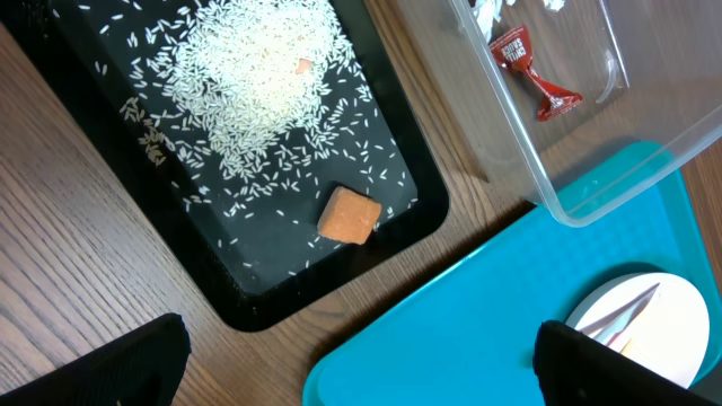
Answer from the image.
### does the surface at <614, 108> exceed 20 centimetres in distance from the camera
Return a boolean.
True

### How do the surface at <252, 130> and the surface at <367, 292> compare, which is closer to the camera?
surface at <252, 130>

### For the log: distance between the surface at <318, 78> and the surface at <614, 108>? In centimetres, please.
27.1

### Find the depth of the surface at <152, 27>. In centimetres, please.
24.1

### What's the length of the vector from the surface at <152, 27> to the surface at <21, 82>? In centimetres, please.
9.0

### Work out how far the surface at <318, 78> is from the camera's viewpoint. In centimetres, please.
26.9

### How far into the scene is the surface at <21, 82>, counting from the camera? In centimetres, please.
23.4

